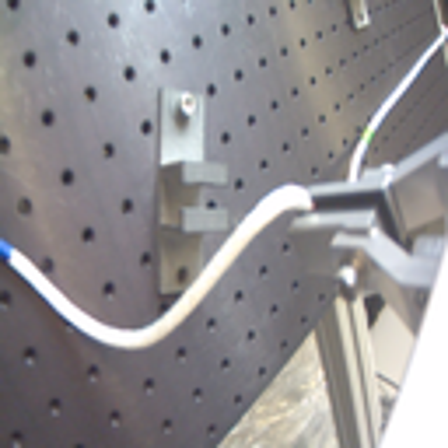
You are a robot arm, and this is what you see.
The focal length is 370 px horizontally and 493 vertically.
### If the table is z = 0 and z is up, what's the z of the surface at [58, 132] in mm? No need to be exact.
0 mm

